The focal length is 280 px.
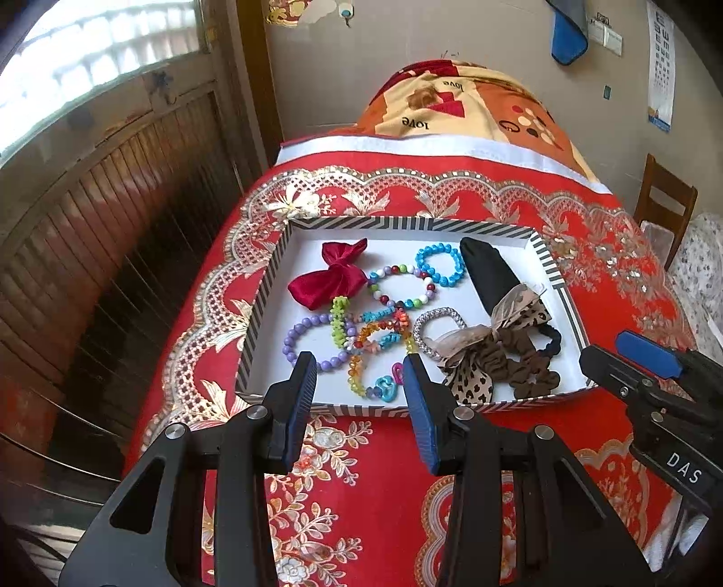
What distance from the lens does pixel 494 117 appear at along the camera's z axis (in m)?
0.463

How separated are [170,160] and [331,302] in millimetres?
399

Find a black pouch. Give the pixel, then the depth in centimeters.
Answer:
[490, 276], 27.2 centimeters

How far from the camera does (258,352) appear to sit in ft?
0.799

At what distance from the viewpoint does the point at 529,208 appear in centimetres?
38.3

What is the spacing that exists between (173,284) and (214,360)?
0.264m

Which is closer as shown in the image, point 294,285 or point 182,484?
point 182,484

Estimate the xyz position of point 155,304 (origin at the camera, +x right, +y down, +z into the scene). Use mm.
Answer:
(-340, 14, 378)

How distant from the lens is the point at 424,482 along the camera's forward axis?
0.591 ft

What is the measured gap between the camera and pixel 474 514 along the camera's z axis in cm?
4.3

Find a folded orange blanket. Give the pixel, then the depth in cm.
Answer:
[466,104], 45.3 cm

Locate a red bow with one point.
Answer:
[332,280]

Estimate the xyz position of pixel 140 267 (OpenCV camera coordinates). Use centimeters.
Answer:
(-34.3, -4.4, 33.9)

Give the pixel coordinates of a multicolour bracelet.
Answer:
(398, 287)

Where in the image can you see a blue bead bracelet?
(441, 264)

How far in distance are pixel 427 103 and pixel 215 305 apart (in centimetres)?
55.4

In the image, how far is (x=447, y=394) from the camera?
90 mm

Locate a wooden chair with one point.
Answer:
(664, 203)

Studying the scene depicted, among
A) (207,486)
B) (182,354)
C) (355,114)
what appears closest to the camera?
(207,486)

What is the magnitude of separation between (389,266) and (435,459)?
26.0cm

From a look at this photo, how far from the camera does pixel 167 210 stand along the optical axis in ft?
1.280

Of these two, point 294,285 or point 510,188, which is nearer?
point 294,285

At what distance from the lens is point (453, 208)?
1.270 feet
